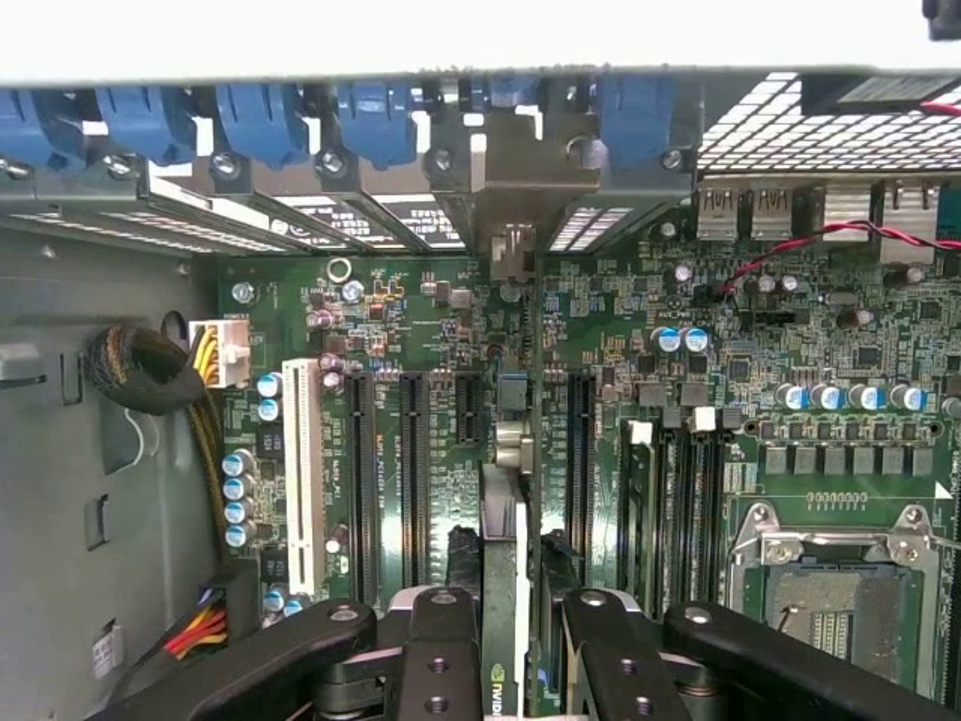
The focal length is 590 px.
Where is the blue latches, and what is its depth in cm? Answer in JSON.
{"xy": [367, 120], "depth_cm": 9.4}
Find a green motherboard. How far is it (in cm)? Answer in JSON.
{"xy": [751, 347], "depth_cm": 21.3}
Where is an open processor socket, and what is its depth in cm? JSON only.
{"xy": [834, 588], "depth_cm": 21.7}
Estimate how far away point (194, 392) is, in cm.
18.2
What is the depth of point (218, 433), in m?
0.221
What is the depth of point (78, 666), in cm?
16.2
